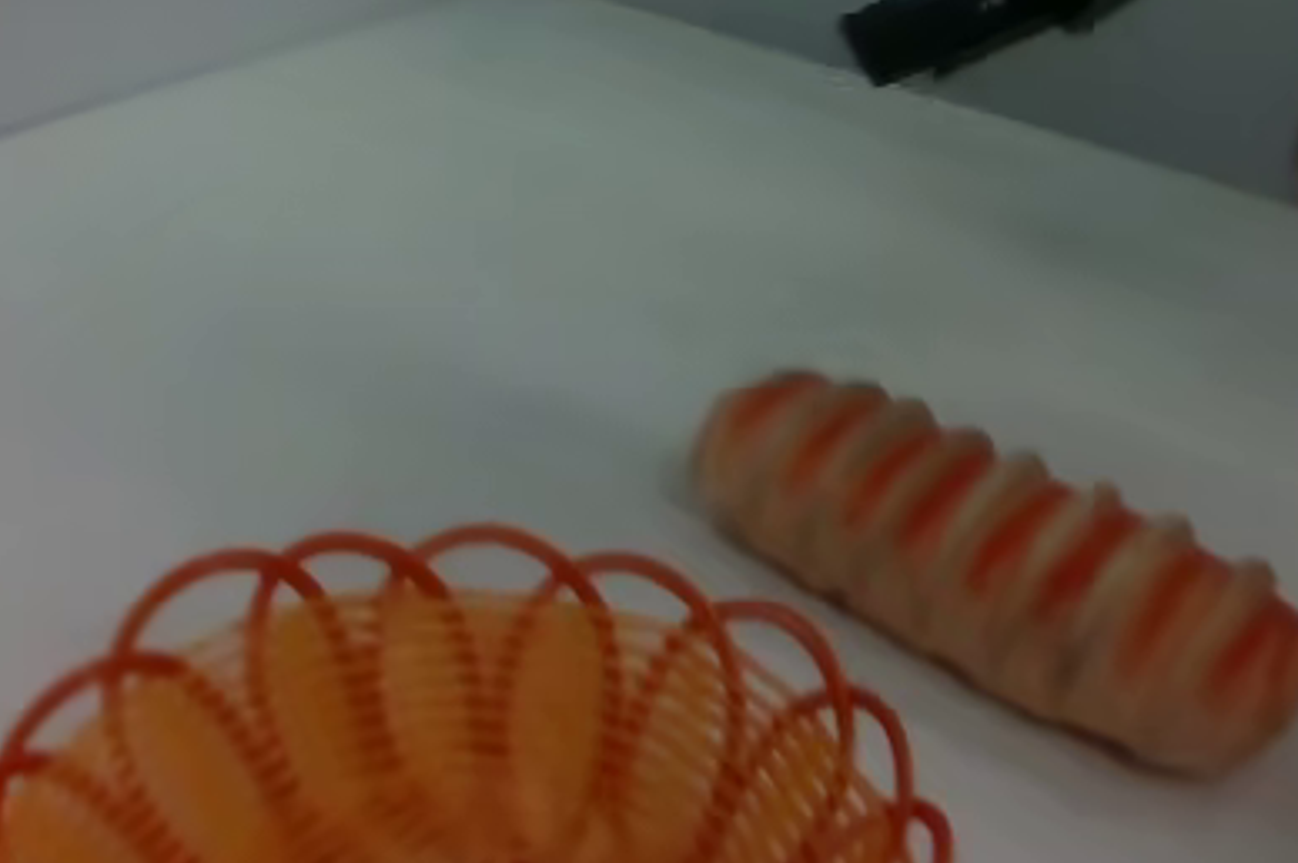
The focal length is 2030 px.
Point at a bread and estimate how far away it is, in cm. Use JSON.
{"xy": [995, 553], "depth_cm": 43.9}
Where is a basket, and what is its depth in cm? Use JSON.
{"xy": [423, 754], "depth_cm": 36.7}
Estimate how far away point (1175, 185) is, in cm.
80.9
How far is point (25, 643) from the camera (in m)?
0.402
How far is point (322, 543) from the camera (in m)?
0.367
